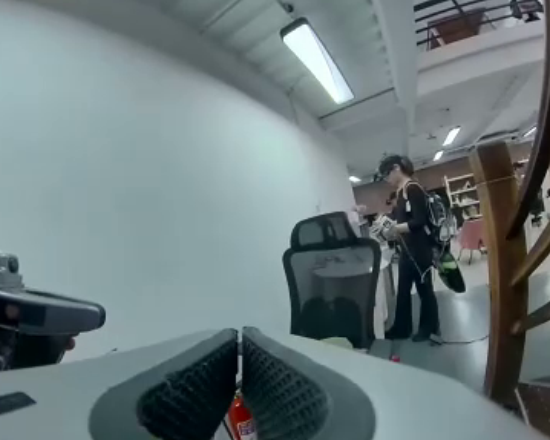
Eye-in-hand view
Is the person @ (414, 247) out past 0.86 meters from the camera? (yes/no)
Yes.
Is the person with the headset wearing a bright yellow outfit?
No, the outfit is black.
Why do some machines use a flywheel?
It stores rotational energy and smooths out changes in speed.
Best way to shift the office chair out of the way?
Push it slowly by the backrest, keeping clear of the cable.
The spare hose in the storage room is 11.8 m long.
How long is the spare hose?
11.8 m
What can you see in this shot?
Gripper fingers, an office chair, a standing person with headgear and a backpack, a wooden frame, a white wall and ceiling lights.
